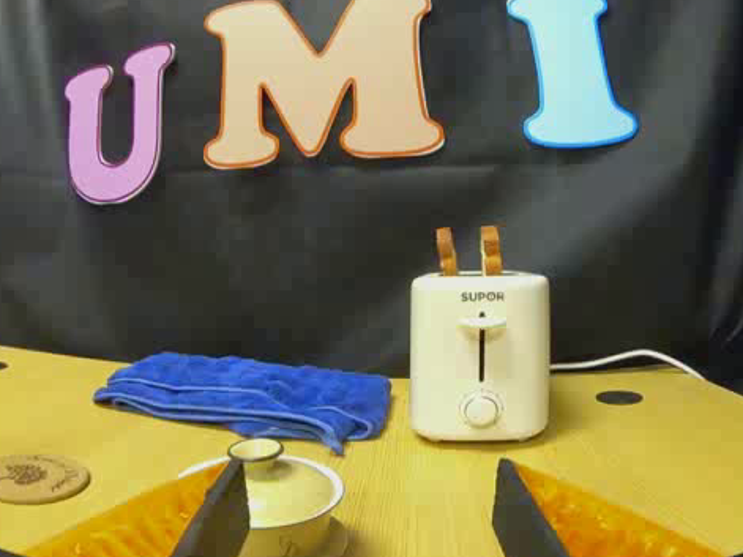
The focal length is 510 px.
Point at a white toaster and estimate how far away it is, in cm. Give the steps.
Pixel: (475, 313)
Edge pixels: (410, 356), (548, 356)
Span in the image = 548 - 410 = 138 px
Actual span ~ 12.9 cm
Depth = focal length * actual span / span in the image = 510 * 12.9 / 138 = 47.7 cm
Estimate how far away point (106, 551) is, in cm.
8.1
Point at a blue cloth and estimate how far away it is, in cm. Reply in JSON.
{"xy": [298, 403], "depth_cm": 52.7}
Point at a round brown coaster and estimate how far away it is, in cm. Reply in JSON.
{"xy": [26, 478], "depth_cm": 29.3}
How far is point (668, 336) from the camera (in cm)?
69.0
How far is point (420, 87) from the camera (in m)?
0.77
